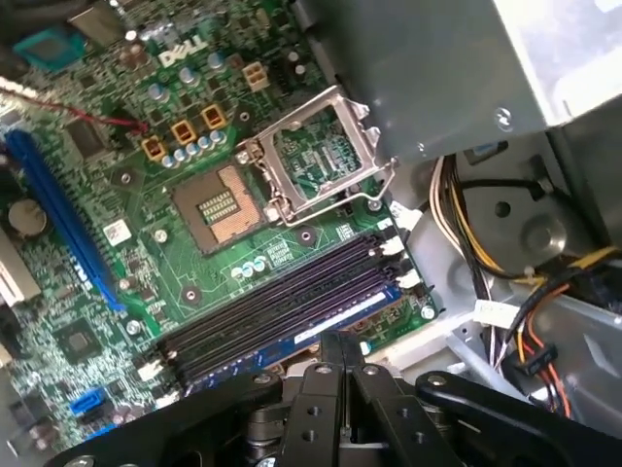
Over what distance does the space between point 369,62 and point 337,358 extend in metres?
0.120

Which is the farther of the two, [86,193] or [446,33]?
[86,193]

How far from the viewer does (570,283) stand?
0.180m

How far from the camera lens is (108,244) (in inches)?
8.57

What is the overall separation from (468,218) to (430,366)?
0.097 metres

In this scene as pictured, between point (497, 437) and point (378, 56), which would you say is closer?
point (497, 437)

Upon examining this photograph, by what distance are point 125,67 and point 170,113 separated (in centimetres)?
3.4

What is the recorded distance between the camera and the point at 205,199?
0.704 ft

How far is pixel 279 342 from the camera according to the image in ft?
0.701

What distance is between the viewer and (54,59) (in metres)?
0.201

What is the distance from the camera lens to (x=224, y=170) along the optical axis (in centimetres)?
21.3

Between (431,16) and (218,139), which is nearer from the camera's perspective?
(431,16)

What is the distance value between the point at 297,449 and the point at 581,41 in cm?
9.8

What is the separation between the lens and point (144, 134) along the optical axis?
0.211 metres

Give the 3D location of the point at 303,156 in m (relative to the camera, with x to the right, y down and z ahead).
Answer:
(-0.005, -0.046, 0.216)

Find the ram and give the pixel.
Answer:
(321, 327)

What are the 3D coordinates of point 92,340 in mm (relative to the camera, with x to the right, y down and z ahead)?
(-128, 60, 223)

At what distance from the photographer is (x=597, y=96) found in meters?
0.077
